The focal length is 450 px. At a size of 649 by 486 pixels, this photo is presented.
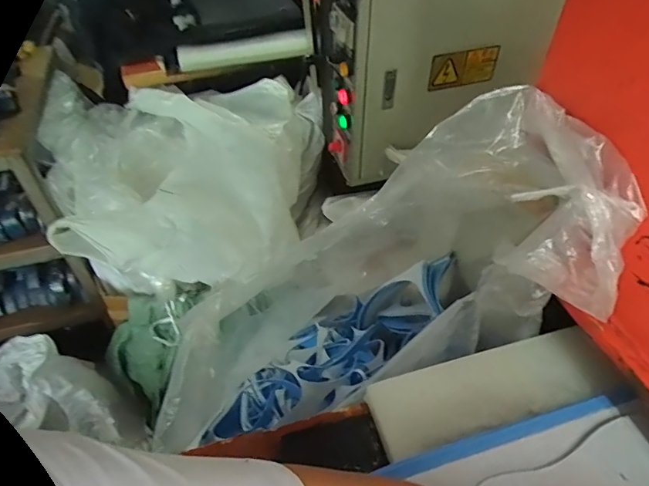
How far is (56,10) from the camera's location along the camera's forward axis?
150.7cm

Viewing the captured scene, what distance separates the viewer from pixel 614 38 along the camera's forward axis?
1.465 feet

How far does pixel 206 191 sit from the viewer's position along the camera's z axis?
3.481 ft

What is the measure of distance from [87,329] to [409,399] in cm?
123.6

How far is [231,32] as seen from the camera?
1.173 metres

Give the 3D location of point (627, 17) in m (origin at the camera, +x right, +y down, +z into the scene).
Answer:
(0.290, -0.216, 0.430)

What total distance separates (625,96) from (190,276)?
864mm

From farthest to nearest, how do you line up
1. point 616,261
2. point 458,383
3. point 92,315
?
point 92,315 > point 458,383 > point 616,261

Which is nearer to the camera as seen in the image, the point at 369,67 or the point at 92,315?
the point at 369,67

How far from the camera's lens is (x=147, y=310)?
1119 millimetres

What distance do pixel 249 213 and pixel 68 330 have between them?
0.774m

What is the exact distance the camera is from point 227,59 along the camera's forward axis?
1152mm

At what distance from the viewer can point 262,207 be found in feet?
3.685

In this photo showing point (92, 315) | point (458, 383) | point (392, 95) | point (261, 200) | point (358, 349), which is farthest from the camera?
point (92, 315)

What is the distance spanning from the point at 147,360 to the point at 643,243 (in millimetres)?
1124

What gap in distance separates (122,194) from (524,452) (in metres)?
0.925

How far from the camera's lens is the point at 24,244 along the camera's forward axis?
997mm

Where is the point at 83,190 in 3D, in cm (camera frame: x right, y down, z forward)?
(-55.4, -12.0, 103.4)

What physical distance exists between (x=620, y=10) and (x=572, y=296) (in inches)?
11.34

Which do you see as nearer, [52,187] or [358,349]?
[358,349]

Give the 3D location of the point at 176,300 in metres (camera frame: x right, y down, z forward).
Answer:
(-0.361, 0.140, 1.097)

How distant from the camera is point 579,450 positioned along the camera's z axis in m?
0.484

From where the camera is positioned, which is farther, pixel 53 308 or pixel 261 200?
pixel 53 308
